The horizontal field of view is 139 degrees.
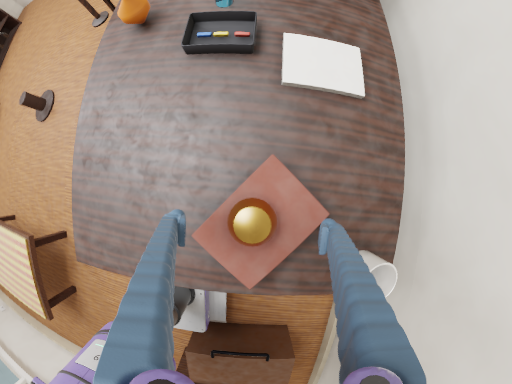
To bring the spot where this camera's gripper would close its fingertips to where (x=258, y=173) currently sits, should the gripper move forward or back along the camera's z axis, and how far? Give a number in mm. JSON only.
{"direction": "forward", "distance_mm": 86}

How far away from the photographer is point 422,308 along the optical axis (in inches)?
20.30

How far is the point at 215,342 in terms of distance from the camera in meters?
1.022

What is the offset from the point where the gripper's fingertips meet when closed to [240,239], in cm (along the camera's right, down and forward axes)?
(-2.2, 2.6, 5.6)

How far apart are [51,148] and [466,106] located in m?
2.493

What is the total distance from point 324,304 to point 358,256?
1366mm

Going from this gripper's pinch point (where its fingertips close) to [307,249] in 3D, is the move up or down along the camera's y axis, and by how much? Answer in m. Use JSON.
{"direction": "down", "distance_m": 0.067}

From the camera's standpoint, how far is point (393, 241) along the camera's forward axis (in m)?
0.433

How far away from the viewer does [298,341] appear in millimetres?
1264

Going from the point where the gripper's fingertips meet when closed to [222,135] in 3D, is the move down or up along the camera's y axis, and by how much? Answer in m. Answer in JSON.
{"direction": "up", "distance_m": 0.170}

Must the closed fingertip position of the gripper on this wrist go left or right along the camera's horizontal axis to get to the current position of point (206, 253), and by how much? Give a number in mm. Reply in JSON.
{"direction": "left", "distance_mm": 100}

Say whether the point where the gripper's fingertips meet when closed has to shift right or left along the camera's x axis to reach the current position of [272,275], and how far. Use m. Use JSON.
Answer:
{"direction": "right", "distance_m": 0.040}

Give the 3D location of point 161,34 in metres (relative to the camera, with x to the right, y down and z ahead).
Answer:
(-0.241, -0.401, 0.396)

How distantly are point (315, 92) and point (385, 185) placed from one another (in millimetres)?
263

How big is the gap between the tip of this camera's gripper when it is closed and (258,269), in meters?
0.136

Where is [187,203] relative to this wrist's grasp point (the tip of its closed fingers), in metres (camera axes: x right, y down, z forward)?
(-0.137, -0.032, 0.122)

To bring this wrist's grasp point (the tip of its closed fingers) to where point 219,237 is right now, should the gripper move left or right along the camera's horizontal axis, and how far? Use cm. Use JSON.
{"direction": "left", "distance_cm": 6.5}

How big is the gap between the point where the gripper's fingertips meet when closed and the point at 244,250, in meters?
0.110

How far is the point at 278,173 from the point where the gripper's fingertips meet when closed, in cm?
13.3

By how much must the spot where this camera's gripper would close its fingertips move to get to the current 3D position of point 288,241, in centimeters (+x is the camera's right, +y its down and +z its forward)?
(6.6, 3.9, 9.4)
